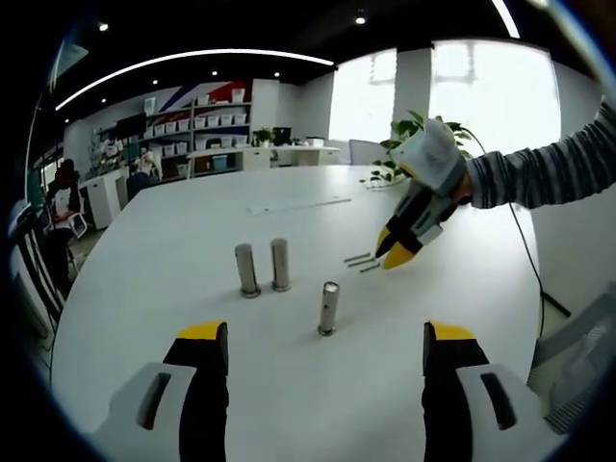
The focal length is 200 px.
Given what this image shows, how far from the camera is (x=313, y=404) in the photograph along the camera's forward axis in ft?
0.41

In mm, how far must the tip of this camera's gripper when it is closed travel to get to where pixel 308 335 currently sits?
88

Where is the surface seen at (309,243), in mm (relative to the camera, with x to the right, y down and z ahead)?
(-21, 15, 357)

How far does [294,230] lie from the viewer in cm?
39.7

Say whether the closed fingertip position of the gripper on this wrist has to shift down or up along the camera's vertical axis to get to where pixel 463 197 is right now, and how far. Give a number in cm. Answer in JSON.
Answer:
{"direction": "up", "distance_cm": 10.7}

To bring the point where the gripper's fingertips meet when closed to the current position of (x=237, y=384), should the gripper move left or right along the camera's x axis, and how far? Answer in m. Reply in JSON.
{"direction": "left", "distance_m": 0.076}

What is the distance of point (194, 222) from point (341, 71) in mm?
4819

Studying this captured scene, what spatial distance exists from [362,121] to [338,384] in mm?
4028

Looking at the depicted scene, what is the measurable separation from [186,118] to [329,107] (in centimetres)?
360.5

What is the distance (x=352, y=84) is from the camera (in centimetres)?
330.0

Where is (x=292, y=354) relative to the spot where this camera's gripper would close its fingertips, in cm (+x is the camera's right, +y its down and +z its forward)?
(-3.1, 5.4, 5.3)

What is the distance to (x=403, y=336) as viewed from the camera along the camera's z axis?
19.1cm

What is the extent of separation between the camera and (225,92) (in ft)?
13.05

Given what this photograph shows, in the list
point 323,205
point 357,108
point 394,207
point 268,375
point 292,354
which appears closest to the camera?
point 268,375

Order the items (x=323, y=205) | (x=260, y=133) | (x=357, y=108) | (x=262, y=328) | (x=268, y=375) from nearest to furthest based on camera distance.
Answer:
(x=268, y=375) → (x=262, y=328) → (x=323, y=205) → (x=260, y=133) → (x=357, y=108)

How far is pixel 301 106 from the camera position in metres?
4.98

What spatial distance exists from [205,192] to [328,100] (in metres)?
4.61

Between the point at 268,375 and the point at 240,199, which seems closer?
the point at 268,375

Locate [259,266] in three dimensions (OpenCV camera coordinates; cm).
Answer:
(-9.1, 4.5, 28.8)

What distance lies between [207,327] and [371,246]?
31.5 centimetres

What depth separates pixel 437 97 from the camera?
1961 millimetres

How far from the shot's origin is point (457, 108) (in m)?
1.78

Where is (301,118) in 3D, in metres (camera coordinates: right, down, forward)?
(-0.560, -3.309, 5.093)

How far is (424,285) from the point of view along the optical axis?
0.27 metres

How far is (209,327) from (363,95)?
4183 millimetres

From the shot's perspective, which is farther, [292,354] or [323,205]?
[323,205]

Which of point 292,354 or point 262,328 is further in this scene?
point 262,328
